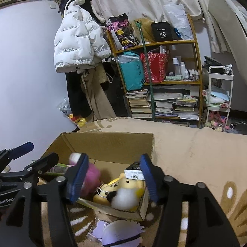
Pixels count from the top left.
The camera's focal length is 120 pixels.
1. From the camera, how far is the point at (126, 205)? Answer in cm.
13.6 cm
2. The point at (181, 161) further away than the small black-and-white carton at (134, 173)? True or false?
True
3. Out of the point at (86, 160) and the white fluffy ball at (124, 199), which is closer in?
The point at (86, 160)
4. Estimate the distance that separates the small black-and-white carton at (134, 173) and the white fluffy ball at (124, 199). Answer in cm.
7.1 cm
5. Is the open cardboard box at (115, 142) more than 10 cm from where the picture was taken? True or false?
True
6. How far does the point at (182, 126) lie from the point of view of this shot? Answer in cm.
39.4 cm
